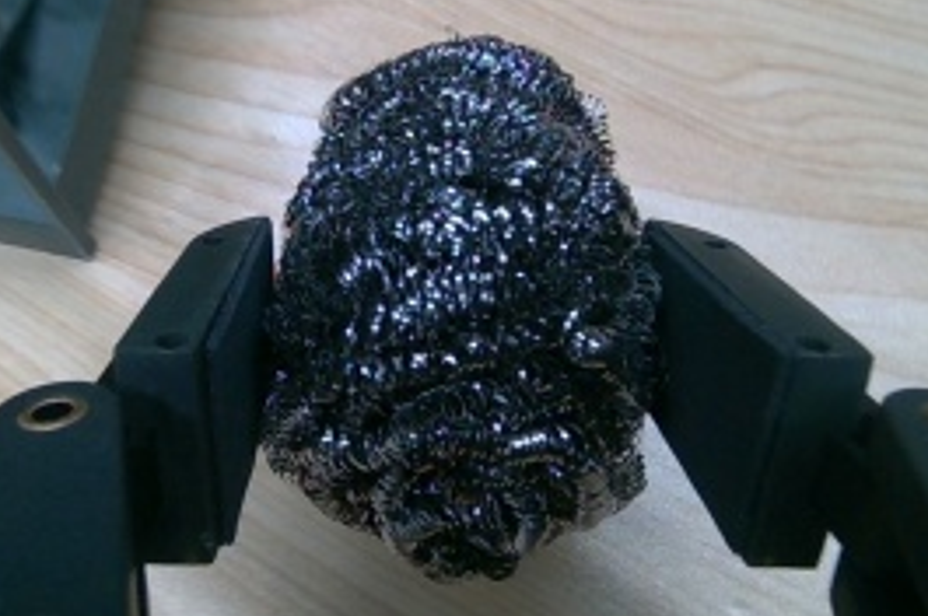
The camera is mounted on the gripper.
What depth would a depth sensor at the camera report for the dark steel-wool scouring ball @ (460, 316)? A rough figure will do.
It's about 7 cm away.

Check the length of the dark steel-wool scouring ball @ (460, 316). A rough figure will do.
6 cm or so.

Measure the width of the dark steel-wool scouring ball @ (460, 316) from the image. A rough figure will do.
Looks like 4 cm.

